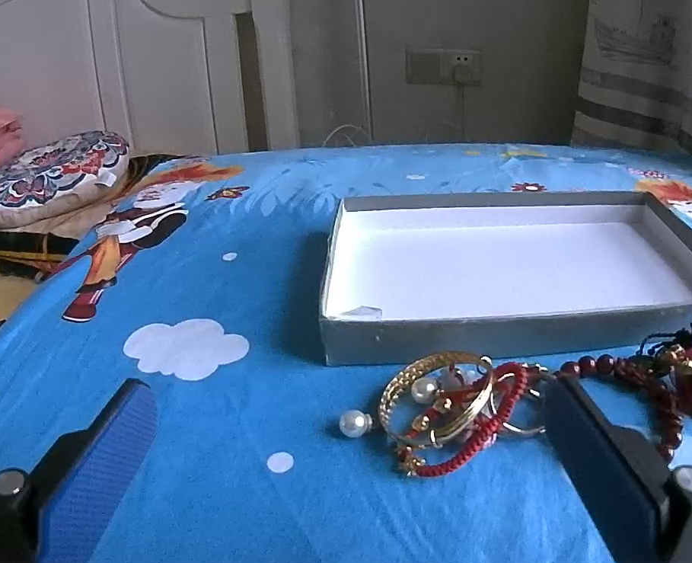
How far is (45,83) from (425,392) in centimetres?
130.5

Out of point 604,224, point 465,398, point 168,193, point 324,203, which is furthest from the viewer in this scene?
point 168,193

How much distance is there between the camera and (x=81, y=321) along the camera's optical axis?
32.0 cm

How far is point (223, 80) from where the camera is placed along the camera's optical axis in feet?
3.301

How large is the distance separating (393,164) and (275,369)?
364 millimetres

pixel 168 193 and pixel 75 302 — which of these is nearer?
pixel 75 302

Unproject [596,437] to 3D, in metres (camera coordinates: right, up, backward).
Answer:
(0.050, -0.032, -0.081)

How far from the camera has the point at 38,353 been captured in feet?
0.948

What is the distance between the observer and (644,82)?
25.84 inches

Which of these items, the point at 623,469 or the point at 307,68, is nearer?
the point at 623,469

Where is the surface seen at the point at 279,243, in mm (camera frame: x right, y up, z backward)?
(-58, 33, -407)

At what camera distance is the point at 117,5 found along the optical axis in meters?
0.911

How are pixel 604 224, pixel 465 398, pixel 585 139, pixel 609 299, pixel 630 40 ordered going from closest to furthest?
pixel 465 398
pixel 609 299
pixel 604 224
pixel 630 40
pixel 585 139

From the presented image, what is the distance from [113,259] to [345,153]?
0.323 metres

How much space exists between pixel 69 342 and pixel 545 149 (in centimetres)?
60.0

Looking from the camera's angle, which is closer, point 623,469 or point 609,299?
point 623,469

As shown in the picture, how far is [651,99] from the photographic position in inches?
26.17

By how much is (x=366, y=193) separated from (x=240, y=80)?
2.240 feet

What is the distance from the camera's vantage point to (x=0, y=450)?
21.0 centimetres

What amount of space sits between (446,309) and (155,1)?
1.047 meters

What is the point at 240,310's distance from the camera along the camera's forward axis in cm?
32.4

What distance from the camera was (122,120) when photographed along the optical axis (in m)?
1.068

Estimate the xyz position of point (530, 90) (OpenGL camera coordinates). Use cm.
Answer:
(43.4, 44.4, -97.9)
